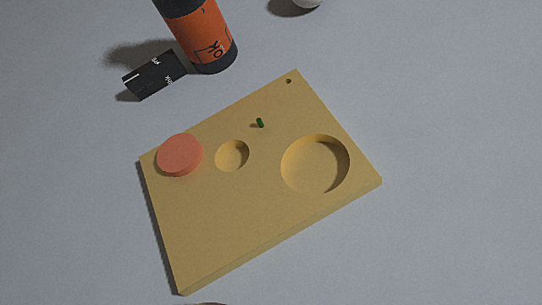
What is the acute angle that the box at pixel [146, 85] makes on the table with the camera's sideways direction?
27°
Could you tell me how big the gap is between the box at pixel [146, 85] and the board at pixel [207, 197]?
0.07 meters
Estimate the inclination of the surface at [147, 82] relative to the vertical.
0°
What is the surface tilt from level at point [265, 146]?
0°
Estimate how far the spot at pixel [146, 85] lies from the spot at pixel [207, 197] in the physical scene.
0.14 meters
